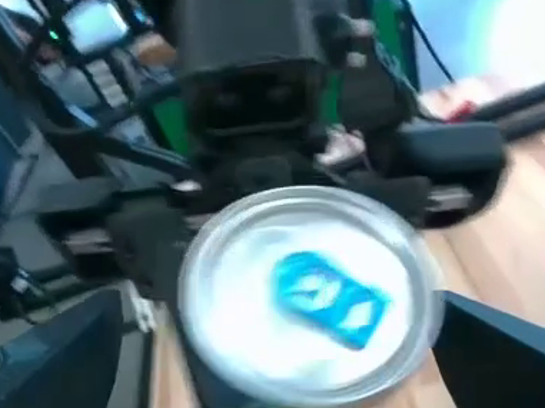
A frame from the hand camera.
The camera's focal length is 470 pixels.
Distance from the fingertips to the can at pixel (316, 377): 0.8 inches.
